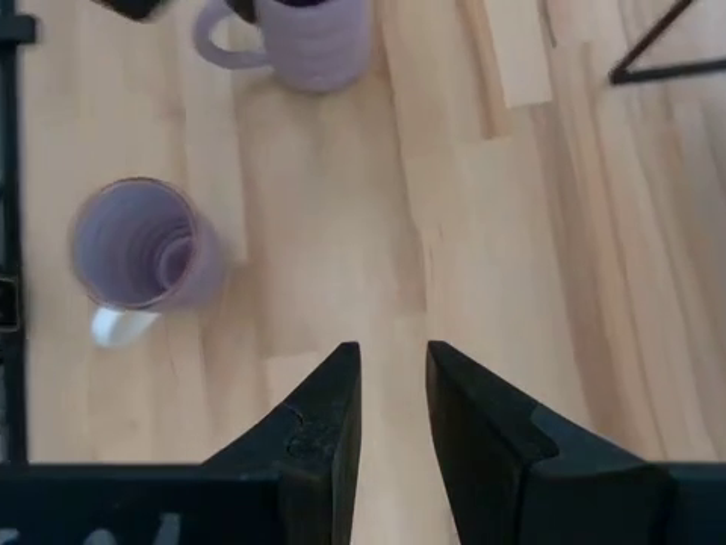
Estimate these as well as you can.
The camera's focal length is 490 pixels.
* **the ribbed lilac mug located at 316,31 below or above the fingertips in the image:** above
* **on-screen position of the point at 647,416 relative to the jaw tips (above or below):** below
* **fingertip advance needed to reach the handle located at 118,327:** 20.0 cm
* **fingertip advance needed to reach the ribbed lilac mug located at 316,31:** 28.4 cm
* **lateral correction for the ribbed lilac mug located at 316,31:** left
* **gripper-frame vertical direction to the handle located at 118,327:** down
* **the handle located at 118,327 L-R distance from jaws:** left by 16.7 cm
